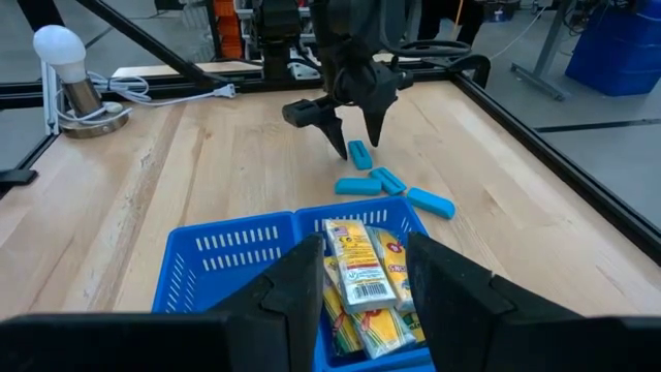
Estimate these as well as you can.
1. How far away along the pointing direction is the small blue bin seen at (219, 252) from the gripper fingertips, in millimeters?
~184 mm.
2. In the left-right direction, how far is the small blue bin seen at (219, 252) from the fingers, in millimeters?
Left by 119 mm.
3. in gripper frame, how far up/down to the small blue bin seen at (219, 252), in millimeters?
Down by 117 mm.
